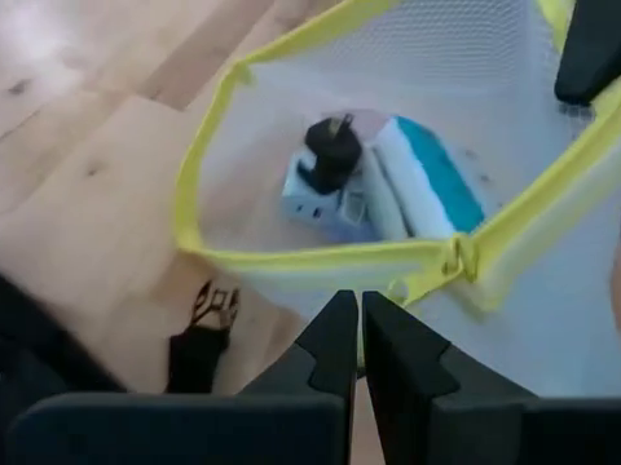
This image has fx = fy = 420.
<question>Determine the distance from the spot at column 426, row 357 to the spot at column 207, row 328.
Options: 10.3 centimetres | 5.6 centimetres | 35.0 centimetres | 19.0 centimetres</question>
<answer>19.0 centimetres</answer>
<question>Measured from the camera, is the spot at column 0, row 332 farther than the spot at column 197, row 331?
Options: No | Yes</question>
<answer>No</answer>
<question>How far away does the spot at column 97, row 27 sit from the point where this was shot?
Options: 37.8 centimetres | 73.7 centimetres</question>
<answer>37.8 centimetres</answer>
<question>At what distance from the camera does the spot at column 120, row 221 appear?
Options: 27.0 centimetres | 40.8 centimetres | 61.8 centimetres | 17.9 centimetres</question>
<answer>27.0 centimetres</answer>
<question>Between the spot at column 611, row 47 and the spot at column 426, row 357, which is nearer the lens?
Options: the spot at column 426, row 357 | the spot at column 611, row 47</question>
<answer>the spot at column 426, row 357</answer>
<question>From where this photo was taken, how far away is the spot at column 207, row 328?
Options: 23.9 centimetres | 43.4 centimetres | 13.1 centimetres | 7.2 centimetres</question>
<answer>23.9 centimetres</answer>
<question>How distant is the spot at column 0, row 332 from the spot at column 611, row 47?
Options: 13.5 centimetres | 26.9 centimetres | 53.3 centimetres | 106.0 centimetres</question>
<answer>26.9 centimetres</answer>
